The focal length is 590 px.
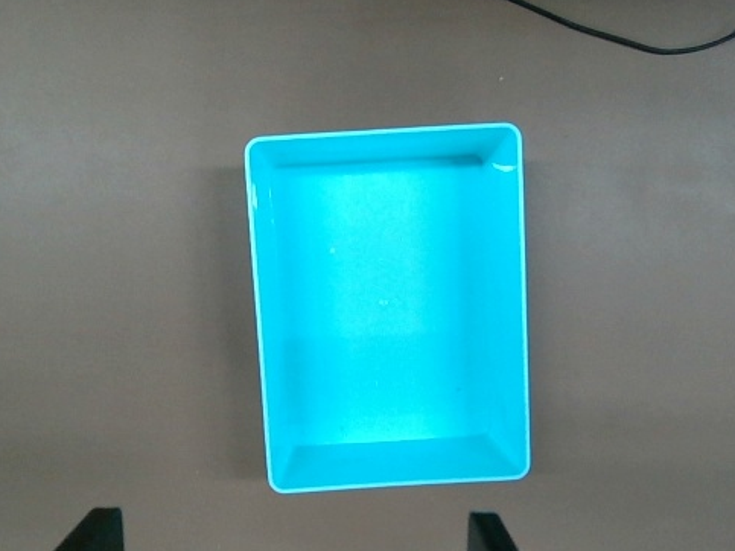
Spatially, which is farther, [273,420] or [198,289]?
[198,289]

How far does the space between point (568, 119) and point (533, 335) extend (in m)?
0.228

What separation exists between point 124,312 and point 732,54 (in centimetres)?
68.8

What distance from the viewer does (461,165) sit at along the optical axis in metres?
0.614

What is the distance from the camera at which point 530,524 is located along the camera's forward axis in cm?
64.3

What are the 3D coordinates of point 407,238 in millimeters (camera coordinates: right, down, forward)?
(40, -38, 617)

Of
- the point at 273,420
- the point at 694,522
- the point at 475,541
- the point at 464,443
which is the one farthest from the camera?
the point at 694,522

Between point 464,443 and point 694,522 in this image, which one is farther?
point 694,522

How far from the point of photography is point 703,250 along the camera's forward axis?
0.641 meters

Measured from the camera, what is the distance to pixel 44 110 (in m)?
0.598

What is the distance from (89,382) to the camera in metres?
0.612

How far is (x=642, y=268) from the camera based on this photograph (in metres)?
0.639

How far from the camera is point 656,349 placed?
64.3 centimetres

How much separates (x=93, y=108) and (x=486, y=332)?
0.462 m

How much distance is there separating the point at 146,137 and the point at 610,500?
0.634 metres

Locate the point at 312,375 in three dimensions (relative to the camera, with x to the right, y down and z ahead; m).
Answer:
(-0.058, 0.106, 0.617)

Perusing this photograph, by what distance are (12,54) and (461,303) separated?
527mm

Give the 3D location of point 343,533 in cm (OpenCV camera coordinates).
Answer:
(-2.7, 28.5, 63.3)

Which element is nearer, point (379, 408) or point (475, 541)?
point (475, 541)

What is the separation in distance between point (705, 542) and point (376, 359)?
1.400ft

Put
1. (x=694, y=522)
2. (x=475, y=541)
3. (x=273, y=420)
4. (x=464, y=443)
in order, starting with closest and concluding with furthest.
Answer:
(x=475, y=541) < (x=273, y=420) < (x=464, y=443) < (x=694, y=522)

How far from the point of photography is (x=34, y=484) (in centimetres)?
61.3

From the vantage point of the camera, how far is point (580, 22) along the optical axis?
0.625 m
